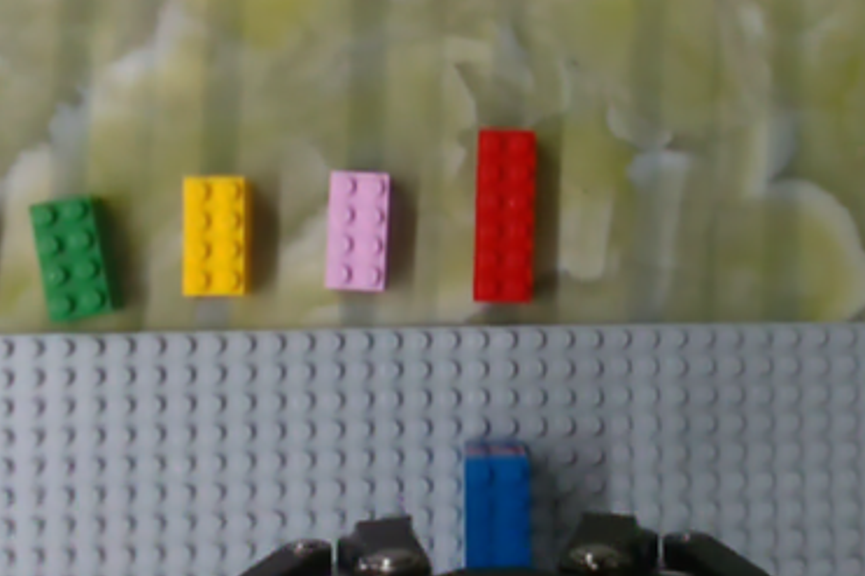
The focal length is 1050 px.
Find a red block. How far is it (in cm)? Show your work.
Pixel: (504, 145)
Opposite edges: (503, 302), (508, 132)
Apparent span = √((508 - 503)² + (302 - 132)²) = 170 px
True span ≈ 4.6 cm
Distance = focal length × true span / apparent span = 1050 × 4.6 / 170 = 28.4 cm
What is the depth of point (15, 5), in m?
0.287
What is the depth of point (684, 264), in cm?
29.5
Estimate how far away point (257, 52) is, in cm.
29.0
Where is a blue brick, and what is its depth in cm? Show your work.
Pixel: (495, 469)
Opposite edges: (465, 504), (530, 504)
Apparent span = 530 - 465 = 65 px
True span ≈ 1.6 cm
Distance = focal length × true span / apparent span = 1050 × 1.6 / 65 = 25.8 cm
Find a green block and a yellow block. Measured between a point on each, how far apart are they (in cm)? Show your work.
Green block: pixel (66, 218), depth ≈ 27.6 cm
Yellow block: pixel (215, 194), depth ≈ 27.8 cm
Offset in the image plane ≈ 3.9 cm
Depth offset = 27.8 - 27.6 = 0.2 cm
Straight-line distance = √(offset in the image plane² + depth offset²) = √(3.9² + 0.2²) = 3.9 cm
